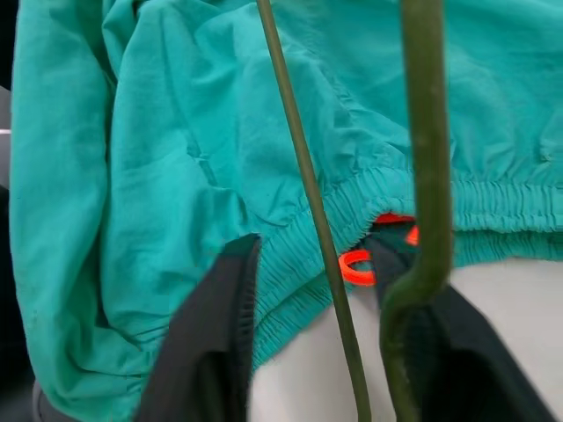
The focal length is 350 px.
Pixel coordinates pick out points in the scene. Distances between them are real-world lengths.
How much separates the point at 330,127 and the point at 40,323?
4.67 inches

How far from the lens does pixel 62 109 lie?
132 millimetres

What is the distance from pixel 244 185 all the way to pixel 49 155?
0.229 ft

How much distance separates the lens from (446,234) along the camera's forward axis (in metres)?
0.054

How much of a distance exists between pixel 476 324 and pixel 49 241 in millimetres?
125

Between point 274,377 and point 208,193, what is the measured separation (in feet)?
0.255

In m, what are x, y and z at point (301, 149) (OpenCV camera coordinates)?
(0.008, -0.020, 0.112)

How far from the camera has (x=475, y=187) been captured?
0.133 meters

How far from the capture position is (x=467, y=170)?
137 mm

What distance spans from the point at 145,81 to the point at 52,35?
3.8 centimetres

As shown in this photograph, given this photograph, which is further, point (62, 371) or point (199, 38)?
point (199, 38)

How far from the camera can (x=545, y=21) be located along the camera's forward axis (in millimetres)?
138

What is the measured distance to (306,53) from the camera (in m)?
0.147

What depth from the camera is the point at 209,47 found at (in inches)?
6.09

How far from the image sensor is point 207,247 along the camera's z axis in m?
0.132

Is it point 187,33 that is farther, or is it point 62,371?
point 187,33

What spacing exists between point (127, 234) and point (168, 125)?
0.046 metres

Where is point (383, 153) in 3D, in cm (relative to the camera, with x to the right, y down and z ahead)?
(3.9, -2.2, 13.0)

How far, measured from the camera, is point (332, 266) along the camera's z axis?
0.105m

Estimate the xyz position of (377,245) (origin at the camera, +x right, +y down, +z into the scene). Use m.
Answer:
(0.026, 0.009, 0.091)
